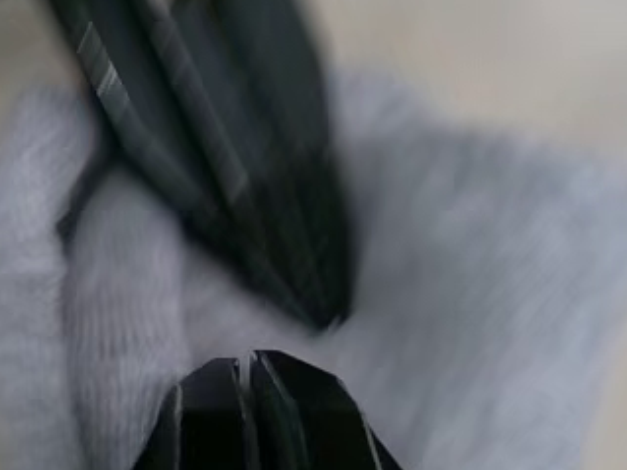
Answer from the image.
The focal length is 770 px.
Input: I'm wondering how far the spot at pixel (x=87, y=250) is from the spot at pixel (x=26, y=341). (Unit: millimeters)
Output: Estimated: 15 mm.
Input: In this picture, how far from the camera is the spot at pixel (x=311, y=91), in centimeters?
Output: It's 11.3 cm away.
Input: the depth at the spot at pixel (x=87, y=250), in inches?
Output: The spot at pixel (x=87, y=250) sits about 4.1 in away.
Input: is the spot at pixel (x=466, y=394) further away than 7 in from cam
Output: No.
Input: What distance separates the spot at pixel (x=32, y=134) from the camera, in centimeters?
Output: About 11.1 cm from the camera.
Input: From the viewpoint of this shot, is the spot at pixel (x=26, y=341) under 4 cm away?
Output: No.
